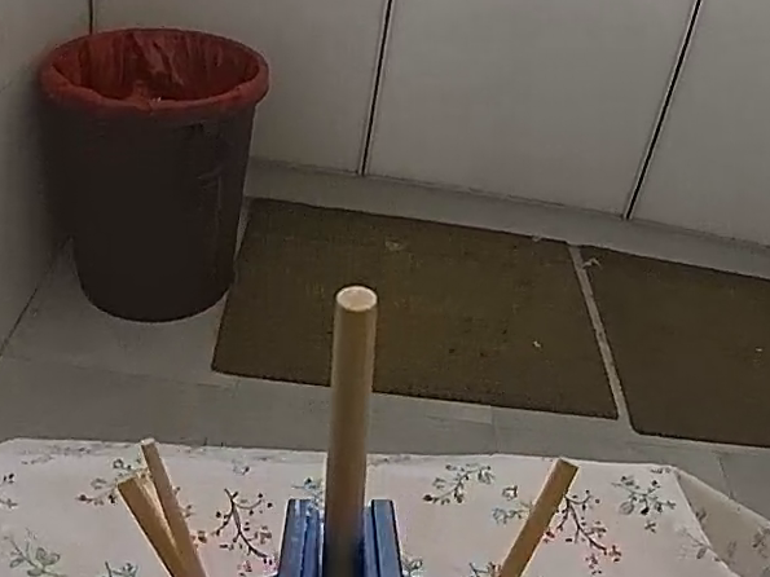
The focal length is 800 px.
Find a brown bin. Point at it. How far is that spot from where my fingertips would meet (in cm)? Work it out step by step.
Where the fingertips would meet: at (345, 540), depth ≈ 13.1 cm
Brown bin: at (148, 113), depth ≈ 76.5 cm
Forward = object depth − fingertip depth = 76.5 − 13.1 = 63.4 cm
Right of the fingertips ≈ -20.0 cm
Down from the fingertips ≈ -25.4 cm
Distance = √(forward² + right² + down²) = √(63.4² + (-20.0)² + (-25.4)²) = 71.2 cm
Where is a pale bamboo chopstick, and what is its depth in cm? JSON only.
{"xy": [514, 568], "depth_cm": 25.4}
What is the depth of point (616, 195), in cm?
113.6
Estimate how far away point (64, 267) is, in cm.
102.7
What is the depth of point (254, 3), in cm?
97.4
